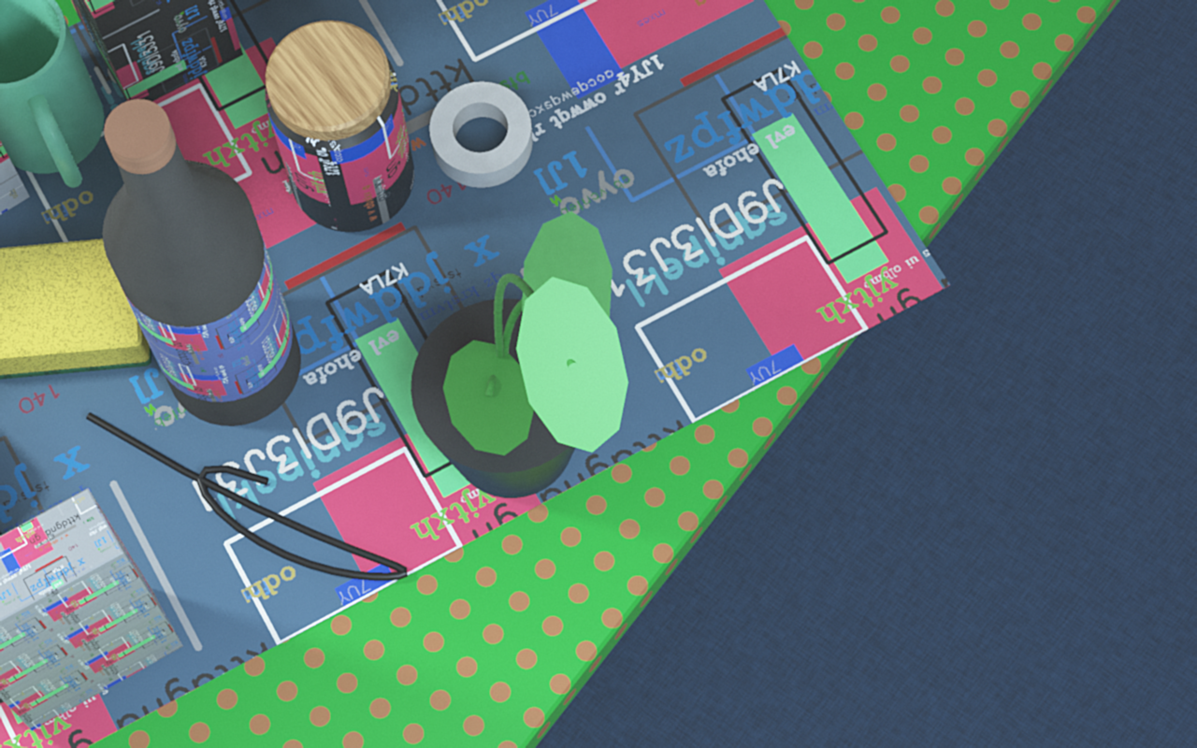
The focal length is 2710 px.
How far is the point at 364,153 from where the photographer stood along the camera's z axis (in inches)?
57.20

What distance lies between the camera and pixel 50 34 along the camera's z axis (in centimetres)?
153.1

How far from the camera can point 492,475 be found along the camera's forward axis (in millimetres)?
1411

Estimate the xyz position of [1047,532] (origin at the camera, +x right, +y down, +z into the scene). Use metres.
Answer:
(0.391, 0.138, 2.356)

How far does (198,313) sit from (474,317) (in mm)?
156

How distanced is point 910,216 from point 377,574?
14.41 inches

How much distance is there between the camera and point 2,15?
151.1 cm

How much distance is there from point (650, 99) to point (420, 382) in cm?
25.6

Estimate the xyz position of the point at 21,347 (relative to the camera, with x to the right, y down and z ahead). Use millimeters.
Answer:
(-318, -15, 1489)

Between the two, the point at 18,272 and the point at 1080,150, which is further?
the point at 1080,150

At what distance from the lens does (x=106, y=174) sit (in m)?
1.563

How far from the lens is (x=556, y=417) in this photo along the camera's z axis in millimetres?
1130

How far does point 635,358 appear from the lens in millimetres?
1516

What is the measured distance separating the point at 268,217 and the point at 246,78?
0.298ft

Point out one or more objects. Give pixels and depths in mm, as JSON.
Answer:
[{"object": "mug", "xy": [47, 101], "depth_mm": 1490}]

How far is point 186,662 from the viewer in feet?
4.789

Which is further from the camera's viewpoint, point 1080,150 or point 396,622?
point 1080,150
